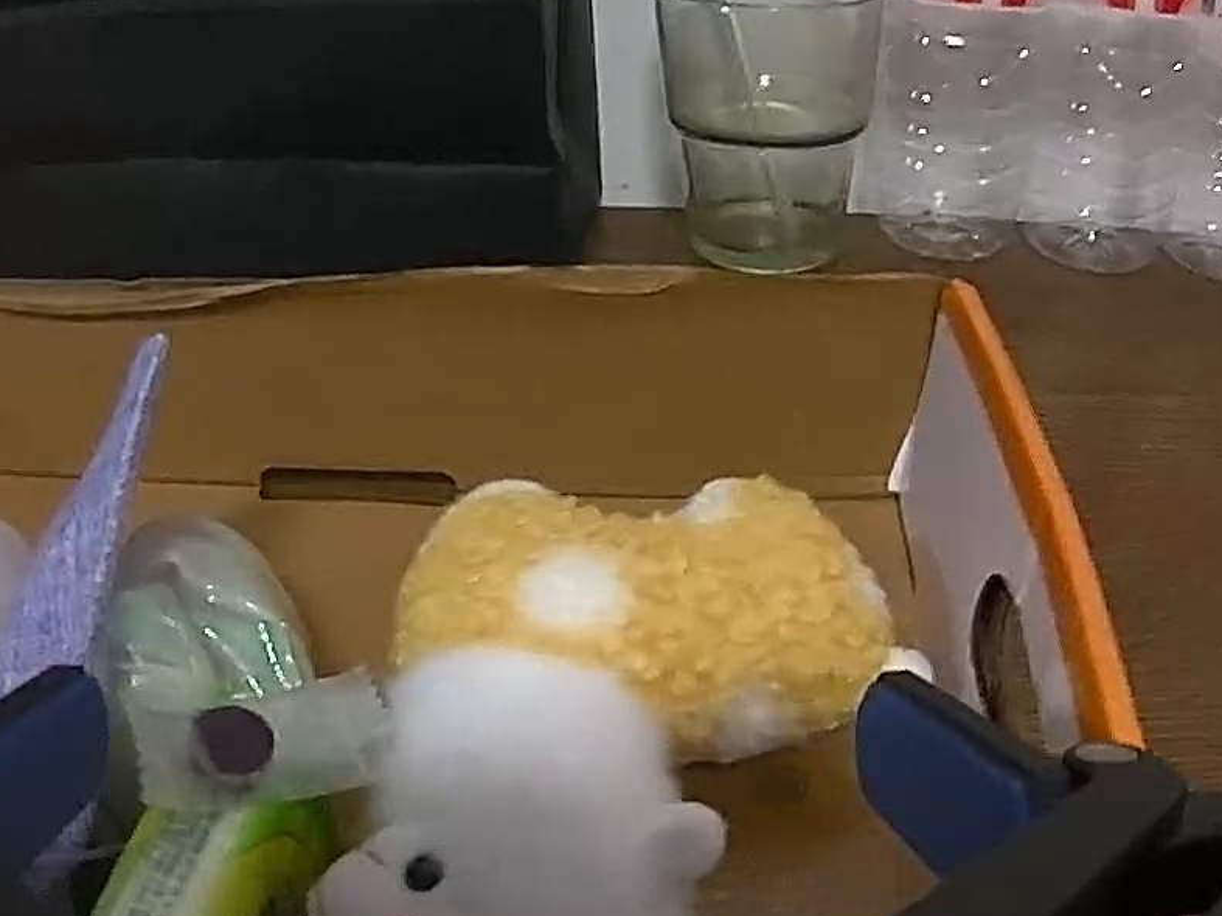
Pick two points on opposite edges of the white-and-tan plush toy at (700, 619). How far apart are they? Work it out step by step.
Actual span ≈ 10.0 cm
Opposite edges: (396, 623), (889, 617)
Span in the image = √((889 − 396)² + (623 − 617)²) = 493 px
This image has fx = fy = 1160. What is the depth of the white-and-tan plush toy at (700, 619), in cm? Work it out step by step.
Distance = focal length × actual span / span in the image = 1160 × 10.0 / 493 = 23.5 cm
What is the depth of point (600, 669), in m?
0.204
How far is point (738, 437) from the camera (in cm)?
30.7
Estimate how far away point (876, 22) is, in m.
0.377
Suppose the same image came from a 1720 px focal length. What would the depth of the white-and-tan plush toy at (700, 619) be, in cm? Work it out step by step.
Distance = focal length × actual span / span in the image = 1720 × 10.0 / 493 = 34.9 cm
